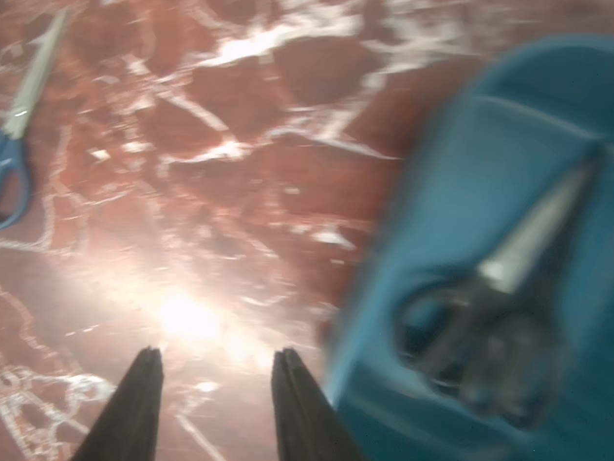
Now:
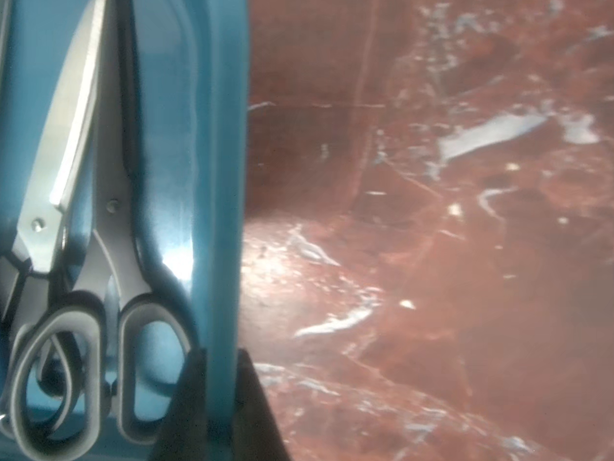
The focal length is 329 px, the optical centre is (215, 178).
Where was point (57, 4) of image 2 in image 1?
[308, 77]
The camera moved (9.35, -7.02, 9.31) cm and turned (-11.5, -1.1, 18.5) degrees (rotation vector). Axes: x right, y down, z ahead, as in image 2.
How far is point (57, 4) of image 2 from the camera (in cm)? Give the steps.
In image 1: (308, 77)
Lens distortion: small, but non-square pixels can throw off triangulation
Depth ≈ 11.5 cm
